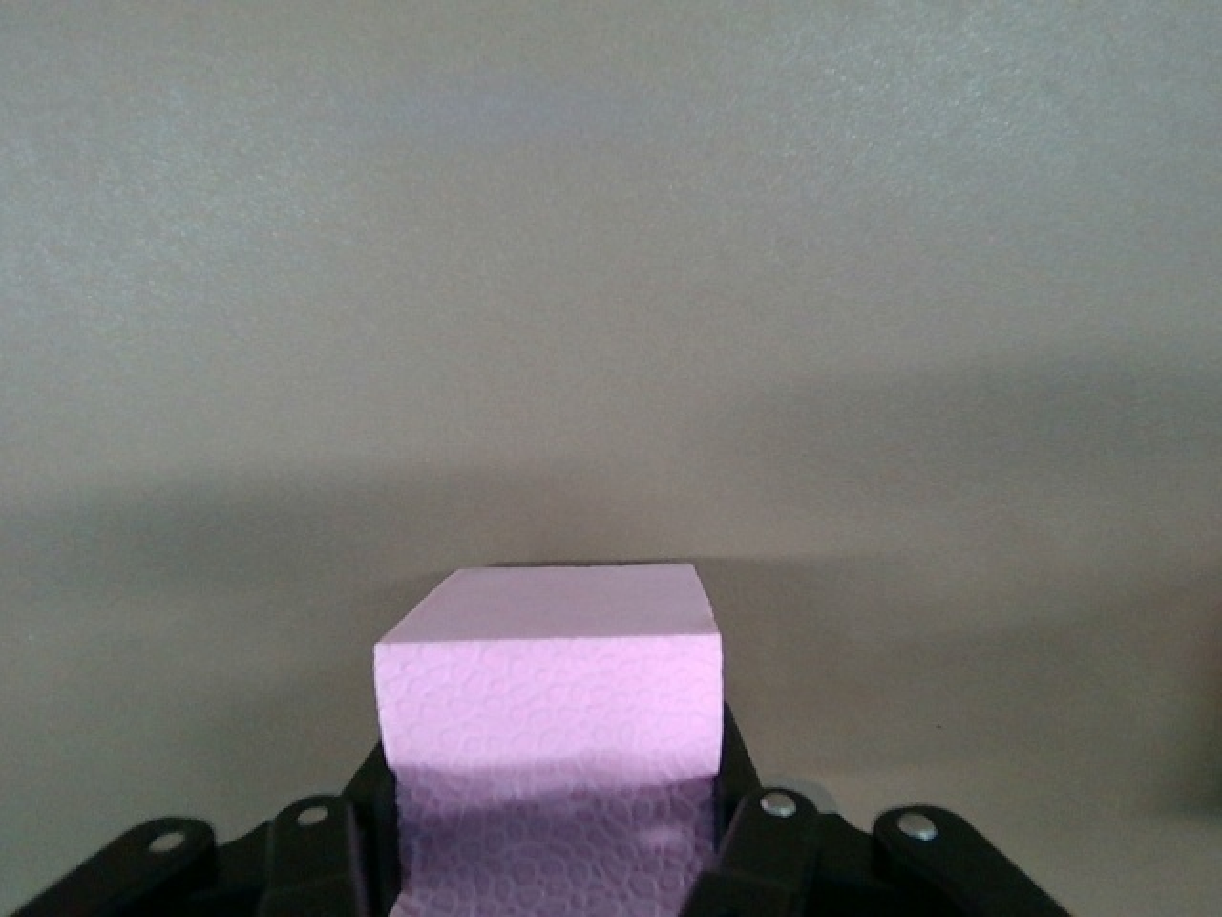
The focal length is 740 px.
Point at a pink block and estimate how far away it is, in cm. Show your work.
Position in the image: (548, 696)
Edge pixels: (384, 740), (720, 740)
Size in the image = 720 - 384 = 336 px
Real size ≈ 5.7 cm
Distance = focal length · real size / size in the image = 740 · 5.7 / 336 = 12.6 cm
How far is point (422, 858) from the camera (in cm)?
12.5
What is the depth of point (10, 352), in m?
0.18
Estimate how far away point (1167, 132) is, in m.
0.17
